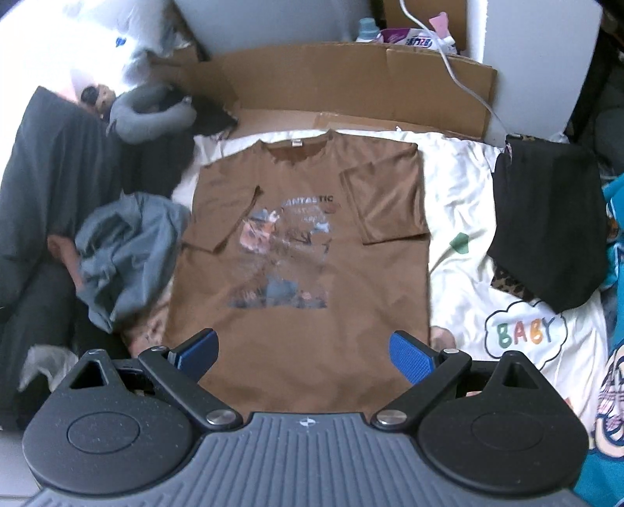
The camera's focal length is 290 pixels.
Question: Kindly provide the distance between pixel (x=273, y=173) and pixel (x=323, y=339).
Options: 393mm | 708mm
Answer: 393mm

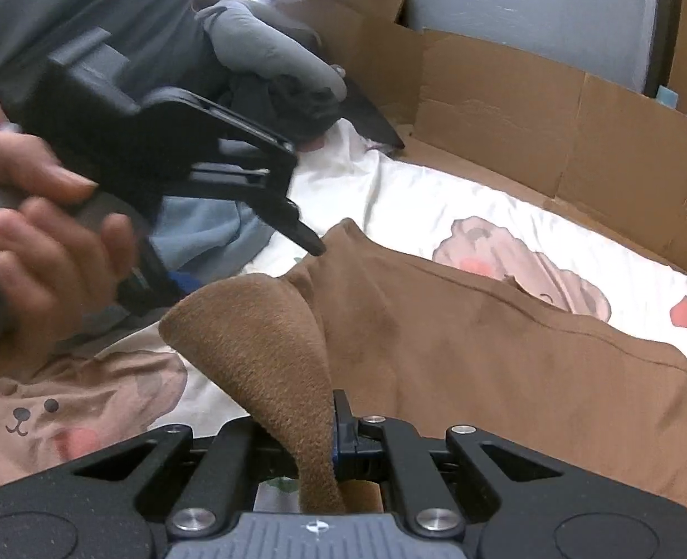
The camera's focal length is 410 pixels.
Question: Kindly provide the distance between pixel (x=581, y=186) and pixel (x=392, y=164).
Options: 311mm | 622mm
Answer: 311mm

